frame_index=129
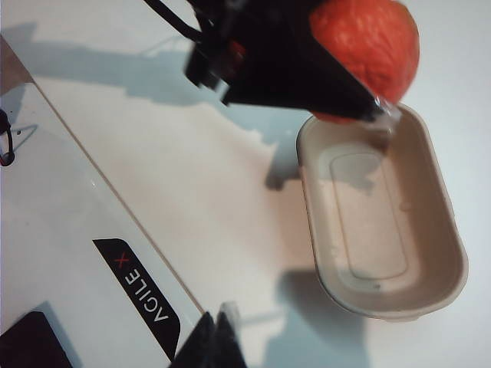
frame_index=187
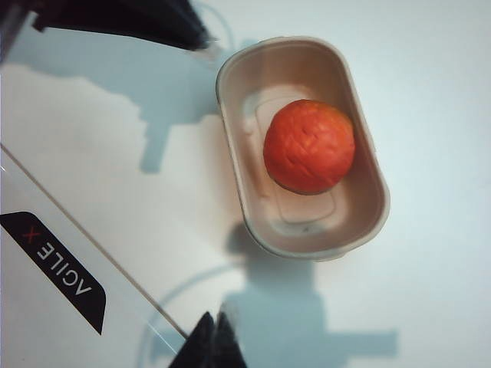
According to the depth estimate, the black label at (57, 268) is 0.311 m from the camera.
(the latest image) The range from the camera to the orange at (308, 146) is 0.258 m.
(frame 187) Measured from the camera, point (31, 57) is 0.368 m away.
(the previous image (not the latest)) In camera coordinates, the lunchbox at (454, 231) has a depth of 0.272 m.
